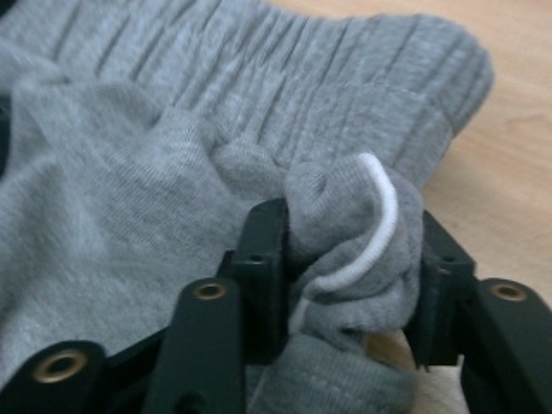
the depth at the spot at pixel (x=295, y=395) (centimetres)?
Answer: 7.1 cm
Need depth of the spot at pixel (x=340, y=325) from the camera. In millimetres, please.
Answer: 74 mm
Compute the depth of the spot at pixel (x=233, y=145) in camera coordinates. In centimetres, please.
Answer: 9.7 cm
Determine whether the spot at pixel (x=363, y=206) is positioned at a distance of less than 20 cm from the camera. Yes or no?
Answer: yes
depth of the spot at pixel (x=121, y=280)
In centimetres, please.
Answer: 9.4 cm
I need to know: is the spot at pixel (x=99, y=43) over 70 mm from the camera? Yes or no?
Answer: yes
